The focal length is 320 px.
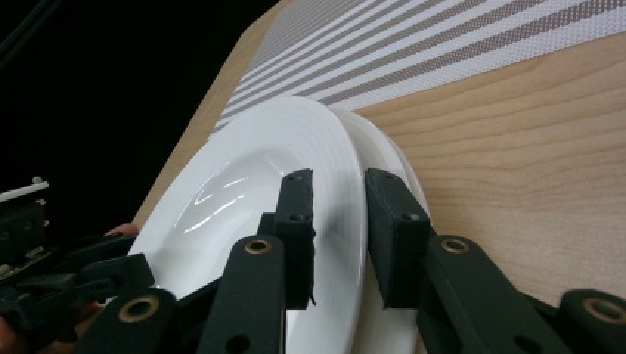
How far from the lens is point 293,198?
84 mm

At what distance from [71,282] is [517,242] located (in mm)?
238

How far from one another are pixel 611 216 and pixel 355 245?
8.7 cm

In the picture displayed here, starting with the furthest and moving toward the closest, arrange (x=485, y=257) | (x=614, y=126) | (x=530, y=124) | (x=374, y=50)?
(x=374, y=50) → (x=530, y=124) → (x=614, y=126) → (x=485, y=257)

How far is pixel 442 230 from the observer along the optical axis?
0.467 feet

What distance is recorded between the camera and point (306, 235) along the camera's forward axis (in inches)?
2.93

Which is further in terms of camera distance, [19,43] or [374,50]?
[19,43]

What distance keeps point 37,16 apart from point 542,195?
53.49 inches

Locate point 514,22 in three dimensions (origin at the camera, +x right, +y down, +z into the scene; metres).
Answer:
(0.108, -0.083, 0.171)

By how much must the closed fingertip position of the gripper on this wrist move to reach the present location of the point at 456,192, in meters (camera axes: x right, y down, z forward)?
(0.057, 0.001, 0.034)

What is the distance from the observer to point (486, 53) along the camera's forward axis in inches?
6.86

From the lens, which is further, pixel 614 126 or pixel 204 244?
pixel 204 244

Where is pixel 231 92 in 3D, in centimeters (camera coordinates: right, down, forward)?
(-13.3, -13.8, 52.4)

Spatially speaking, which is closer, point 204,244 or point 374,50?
point 204,244

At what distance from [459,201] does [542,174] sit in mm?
33

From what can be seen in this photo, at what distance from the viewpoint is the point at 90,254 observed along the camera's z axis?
9.74 inches

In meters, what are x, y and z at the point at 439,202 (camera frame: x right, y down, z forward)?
(0.059, 0.012, 0.150)

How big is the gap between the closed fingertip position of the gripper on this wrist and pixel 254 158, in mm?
94

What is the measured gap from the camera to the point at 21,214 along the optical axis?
0.777 feet

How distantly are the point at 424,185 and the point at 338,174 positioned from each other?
0.253ft

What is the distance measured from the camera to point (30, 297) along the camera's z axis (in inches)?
7.38

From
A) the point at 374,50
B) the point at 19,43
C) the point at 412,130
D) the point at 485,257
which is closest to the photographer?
the point at 485,257

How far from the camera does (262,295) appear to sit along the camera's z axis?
0.055 metres

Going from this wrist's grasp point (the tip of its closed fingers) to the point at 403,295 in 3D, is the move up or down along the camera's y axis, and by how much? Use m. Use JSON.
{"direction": "down", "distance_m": 0.022}

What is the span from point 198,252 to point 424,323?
17.7cm

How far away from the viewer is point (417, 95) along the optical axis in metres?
0.198

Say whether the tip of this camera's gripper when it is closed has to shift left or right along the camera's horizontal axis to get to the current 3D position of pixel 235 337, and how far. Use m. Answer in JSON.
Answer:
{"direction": "left", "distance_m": 0.020}
